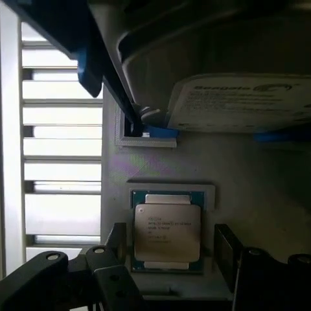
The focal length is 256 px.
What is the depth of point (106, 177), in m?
0.174
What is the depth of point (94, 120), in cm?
18.0
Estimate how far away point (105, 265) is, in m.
0.096
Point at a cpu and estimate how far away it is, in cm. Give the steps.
Pixel: (167, 232)
Endpoints: (170, 272), (172, 184)
Apparent span = sqrt((172 - 170)**2 + (272 - 184)**2) = 88 px
Real span ~ 5.8 cm
Depth = focal length * real span / apparent span = 256 * 5.8 / 88 = 16.9 cm
